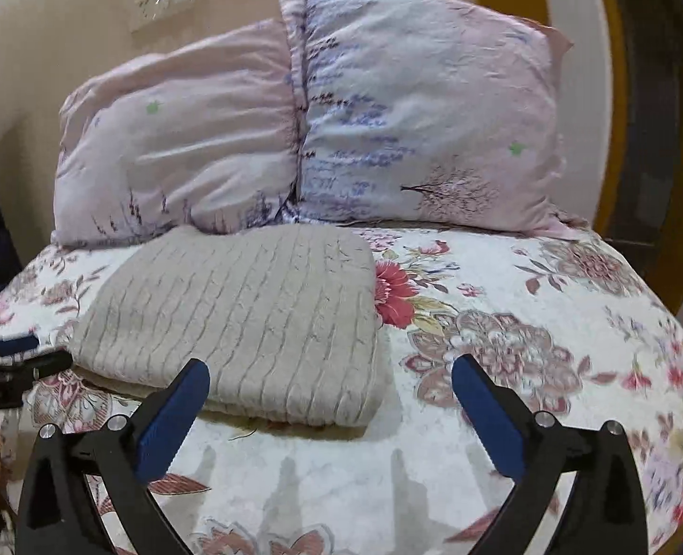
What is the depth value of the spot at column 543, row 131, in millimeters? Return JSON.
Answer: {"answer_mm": 317}
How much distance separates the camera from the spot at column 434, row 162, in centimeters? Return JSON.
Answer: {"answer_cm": 35.5}
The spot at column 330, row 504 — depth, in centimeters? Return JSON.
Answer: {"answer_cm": 11.6}
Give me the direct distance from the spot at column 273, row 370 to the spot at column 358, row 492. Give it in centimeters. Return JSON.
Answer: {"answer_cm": 8.2}
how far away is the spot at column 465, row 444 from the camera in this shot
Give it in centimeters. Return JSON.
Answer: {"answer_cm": 14.5}
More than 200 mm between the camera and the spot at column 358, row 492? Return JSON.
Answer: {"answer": false}
